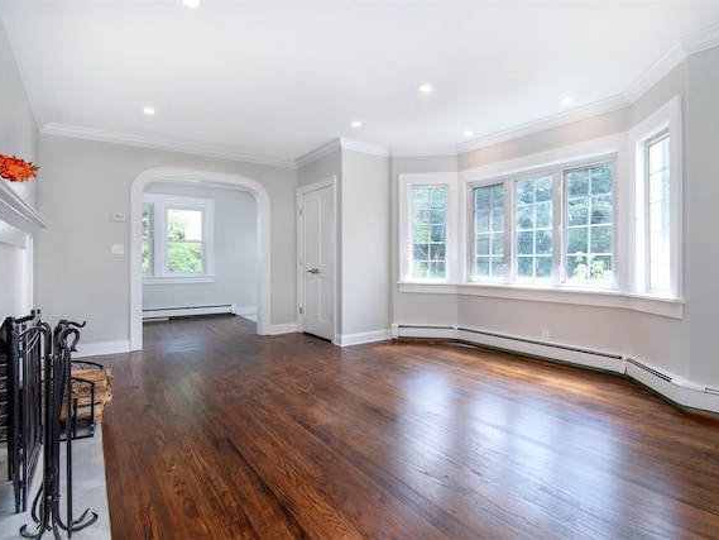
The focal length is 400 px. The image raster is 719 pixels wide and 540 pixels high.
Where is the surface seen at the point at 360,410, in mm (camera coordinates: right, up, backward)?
(12, -1031, -2915)

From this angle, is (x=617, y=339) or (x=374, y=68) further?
(x=617, y=339)

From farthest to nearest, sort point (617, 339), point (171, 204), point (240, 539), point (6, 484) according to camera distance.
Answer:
point (171, 204)
point (617, 339)
point (6, 484)
point (240, 539)

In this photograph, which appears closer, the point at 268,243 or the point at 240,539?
the point at 240,539

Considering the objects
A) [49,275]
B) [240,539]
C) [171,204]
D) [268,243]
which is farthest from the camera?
[171,204]

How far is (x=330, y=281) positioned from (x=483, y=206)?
2.21 meters

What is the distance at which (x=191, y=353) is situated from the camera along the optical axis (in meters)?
4.71

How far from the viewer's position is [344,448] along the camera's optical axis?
91.7 inches

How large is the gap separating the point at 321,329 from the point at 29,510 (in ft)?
12.7

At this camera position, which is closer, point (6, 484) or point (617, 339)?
point (6, 484)

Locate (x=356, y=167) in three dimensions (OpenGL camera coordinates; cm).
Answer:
(-3, 133, -516)

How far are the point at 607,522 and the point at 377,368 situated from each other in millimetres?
2526

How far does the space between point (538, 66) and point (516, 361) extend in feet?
9.45

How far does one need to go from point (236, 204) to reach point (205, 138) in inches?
122

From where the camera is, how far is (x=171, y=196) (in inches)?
289

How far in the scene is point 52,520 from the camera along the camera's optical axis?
1537 mm

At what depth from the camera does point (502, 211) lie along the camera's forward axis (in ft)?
15.8

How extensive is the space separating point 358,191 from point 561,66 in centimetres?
269

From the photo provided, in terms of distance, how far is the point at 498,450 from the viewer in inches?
89.7

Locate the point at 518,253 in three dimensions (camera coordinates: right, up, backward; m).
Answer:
(1.88, 0.19, -4.63)

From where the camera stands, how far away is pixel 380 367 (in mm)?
4063

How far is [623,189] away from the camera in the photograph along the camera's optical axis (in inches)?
143

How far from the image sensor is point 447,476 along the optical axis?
2.02 m
